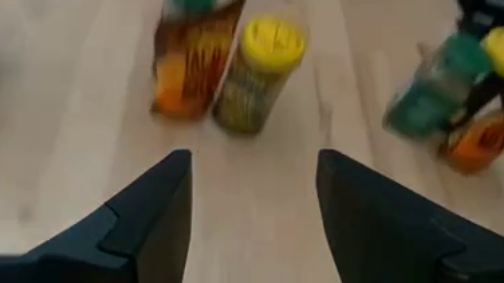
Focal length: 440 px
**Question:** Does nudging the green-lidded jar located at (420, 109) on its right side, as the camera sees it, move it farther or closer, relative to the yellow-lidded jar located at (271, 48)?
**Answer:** closer

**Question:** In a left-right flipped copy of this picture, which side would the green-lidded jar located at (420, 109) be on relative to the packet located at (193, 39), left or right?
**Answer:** left

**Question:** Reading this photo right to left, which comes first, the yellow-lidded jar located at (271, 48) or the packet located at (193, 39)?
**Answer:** the yellow-lidded jar

